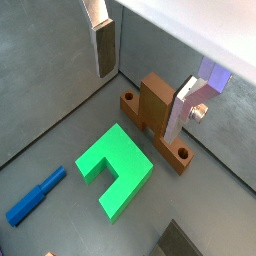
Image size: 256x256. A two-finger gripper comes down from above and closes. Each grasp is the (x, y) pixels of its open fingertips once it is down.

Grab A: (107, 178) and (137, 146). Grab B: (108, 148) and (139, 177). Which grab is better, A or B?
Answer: A

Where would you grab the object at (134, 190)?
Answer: [[82, 151], [104, 182]]

